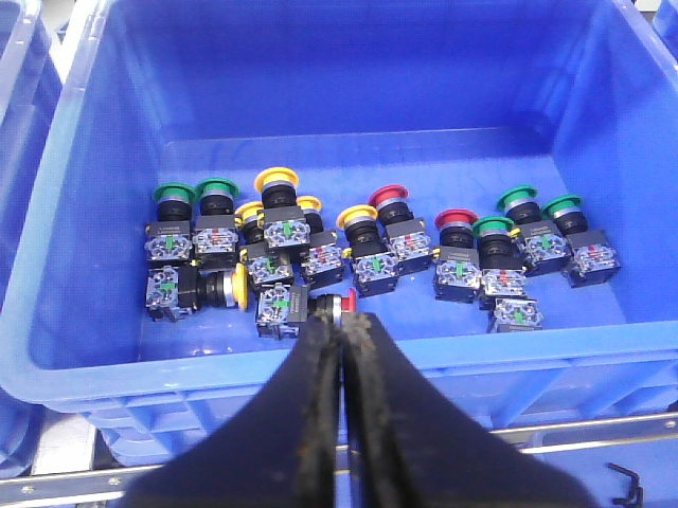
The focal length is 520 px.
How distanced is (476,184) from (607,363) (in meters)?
0.27

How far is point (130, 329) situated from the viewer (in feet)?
1.26

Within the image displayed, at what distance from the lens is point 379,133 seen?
0.55 m

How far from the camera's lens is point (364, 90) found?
0.50 metres

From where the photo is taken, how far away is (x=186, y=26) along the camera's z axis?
0.43 meters

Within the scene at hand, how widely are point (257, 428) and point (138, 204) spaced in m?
0.40

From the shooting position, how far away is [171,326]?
0.41m

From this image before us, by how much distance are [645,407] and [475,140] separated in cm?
29.4

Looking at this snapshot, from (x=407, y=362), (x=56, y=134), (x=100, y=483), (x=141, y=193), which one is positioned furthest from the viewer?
(x=141, y=193)

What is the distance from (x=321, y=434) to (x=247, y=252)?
361mm

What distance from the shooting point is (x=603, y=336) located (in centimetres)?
25.8

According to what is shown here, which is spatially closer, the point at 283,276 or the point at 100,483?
the point at 100,483

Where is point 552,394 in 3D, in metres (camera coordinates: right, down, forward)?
(0.142, 0.109, 0.349)

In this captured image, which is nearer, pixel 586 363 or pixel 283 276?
pixel 586 363

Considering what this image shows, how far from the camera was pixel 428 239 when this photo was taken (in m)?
0.45

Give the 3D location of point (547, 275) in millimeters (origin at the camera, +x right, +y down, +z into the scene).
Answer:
(182, 40, 459)

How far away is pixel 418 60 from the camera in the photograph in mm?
480

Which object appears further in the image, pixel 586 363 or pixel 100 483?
pixel 100 483

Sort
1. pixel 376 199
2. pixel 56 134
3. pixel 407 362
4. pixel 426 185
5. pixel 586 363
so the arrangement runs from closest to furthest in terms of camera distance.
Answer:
pixel 407 362
pixel 586 363
pixel 56 134
pixel 376 199
pixel 426 185

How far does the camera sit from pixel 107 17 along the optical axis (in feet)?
1.27

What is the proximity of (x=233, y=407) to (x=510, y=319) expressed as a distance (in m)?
0.23

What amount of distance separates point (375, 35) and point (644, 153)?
0.24 m

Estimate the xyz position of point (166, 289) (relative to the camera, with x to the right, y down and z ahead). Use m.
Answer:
(-0.133, 0.045, 0.402)
